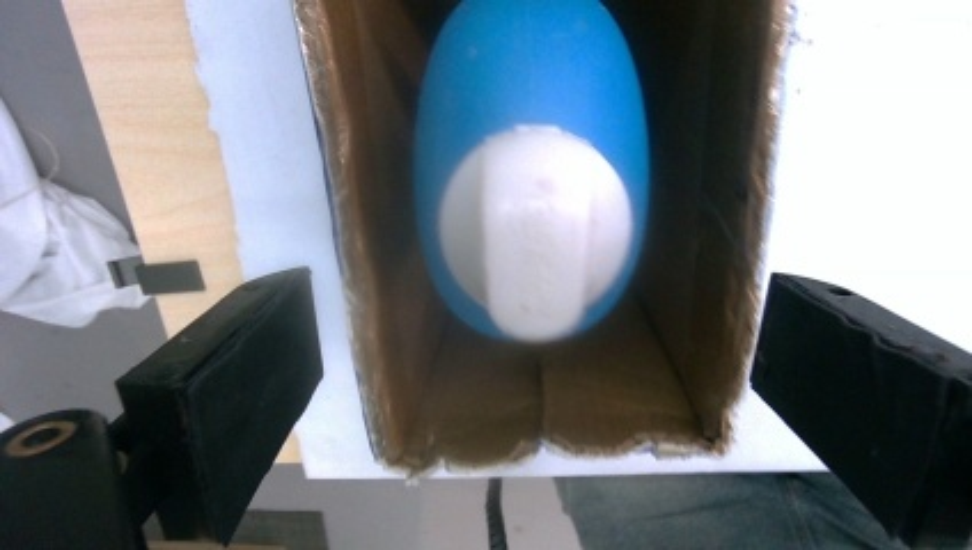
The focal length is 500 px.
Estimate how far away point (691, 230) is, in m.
0.141
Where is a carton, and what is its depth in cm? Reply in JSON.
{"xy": [622, 390], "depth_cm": 15.1}
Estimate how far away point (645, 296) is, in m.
0.187
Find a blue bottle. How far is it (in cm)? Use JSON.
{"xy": [530, 134], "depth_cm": 8.1}
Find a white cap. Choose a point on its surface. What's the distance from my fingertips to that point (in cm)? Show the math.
Where the fingertips would meet: pixel (528, 308), depth ~ 11.4 cm
White cap: pixel (535, 216), depth ~ 7.8 cm
Forward = object depth - fingertip depth = 7.8 - 11.4 = -3.6 cm
Right of the fingertips ~ -0.2 cm
Down from the fingertips ~ -1.7 cm
Distance = sqrt(forward**2 + right**2 + down**2) = sqrt((-3.6)**2 + (-0.2)**2 + (-1.7)**2) = 4.0 cm
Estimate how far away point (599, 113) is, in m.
0.098
